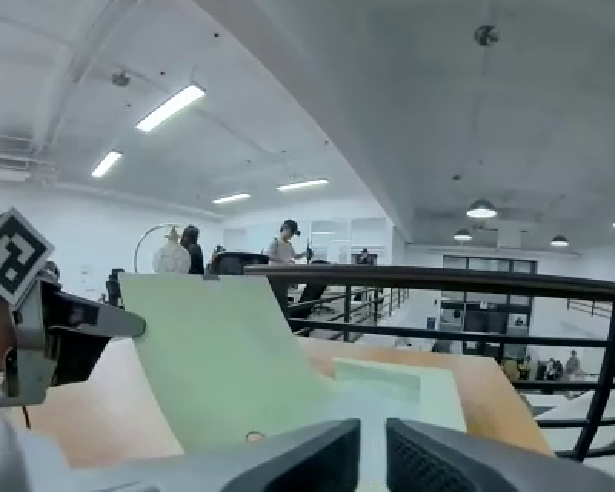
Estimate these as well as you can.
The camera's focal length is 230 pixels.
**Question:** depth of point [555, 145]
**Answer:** 2.71m

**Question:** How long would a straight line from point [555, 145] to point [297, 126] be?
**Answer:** 4.85m

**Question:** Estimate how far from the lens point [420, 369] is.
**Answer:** 0.34m

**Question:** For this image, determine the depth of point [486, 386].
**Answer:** 0.34m

